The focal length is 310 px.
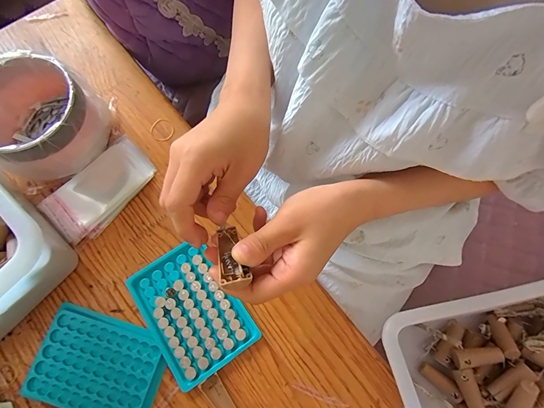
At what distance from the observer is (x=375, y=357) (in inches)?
12.70

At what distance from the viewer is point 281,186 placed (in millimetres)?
332

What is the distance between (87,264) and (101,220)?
5.2cm

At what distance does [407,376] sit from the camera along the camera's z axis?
308 millimetres

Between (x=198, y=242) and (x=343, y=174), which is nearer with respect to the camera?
(x=198, y=242)

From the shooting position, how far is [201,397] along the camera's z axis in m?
0.309

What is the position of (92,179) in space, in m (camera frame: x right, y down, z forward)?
(-0.226, -0.031, 0.379)

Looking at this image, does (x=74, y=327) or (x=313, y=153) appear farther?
(x=74, y=327)

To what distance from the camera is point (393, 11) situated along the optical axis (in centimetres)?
18.3

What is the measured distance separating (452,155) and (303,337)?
9.00 inches

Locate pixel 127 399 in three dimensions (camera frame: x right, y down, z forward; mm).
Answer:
(-144, 194, 300)

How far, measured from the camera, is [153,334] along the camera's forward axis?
31.9cm

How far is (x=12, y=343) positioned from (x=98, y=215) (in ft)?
0.515

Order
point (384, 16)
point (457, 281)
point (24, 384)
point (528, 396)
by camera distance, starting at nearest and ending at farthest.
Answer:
1. point (384, 16)
2. point (24, 384)
3. point (528, 396)
4. point (457, 281)

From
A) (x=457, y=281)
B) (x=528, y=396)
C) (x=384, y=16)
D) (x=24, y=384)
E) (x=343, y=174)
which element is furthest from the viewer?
(x=457, y=281)

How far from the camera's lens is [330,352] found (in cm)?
32.4

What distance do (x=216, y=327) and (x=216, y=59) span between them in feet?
1.278

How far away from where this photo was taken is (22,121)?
362mm

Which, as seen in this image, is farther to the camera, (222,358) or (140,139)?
(140,139)

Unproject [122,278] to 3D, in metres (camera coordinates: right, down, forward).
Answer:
(-0.169, 0.084, 0.340)

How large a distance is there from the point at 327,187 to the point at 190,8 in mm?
316

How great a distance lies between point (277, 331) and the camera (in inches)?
12.93
